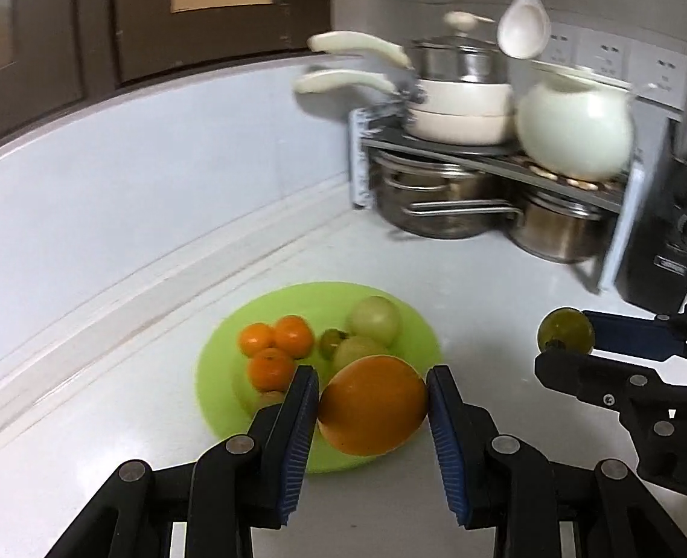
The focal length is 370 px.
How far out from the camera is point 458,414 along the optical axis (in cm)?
9.0

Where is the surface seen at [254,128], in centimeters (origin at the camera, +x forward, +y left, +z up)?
(43.3, 11.5, 18.9)

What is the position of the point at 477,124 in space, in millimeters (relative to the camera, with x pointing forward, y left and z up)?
(426, -169, 200)

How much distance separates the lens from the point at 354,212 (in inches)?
23.82

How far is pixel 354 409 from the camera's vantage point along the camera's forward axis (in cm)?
10.5

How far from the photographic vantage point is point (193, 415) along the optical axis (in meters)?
0.300

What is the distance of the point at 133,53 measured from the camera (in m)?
0.327

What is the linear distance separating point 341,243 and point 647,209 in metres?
0.417

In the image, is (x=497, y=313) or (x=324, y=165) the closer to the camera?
(x=497, y=313)

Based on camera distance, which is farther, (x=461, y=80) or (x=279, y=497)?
(x=461, y=80)

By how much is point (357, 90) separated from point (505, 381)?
0.469 meters

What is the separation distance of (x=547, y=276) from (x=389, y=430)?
1.363 ft

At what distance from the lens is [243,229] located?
47.5 cm

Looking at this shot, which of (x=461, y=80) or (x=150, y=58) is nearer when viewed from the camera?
(x=150, y=58)

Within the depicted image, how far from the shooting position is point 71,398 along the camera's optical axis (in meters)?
0.308

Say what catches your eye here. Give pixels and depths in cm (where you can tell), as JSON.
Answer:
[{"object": "lime-green plate", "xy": [413, 321], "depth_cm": 35.6}, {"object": "dark green round fruit", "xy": [565, 331], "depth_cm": 14.2}, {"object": "white spoon", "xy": [524, 22], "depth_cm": 36.5}, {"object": "small dark green fruit", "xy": [332, 343]}, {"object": "large orange", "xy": [373, 406], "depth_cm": 10.5}, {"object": "corner rack", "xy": [497, 155], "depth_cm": 42.7}]

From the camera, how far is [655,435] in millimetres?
71

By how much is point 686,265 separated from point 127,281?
0.659m
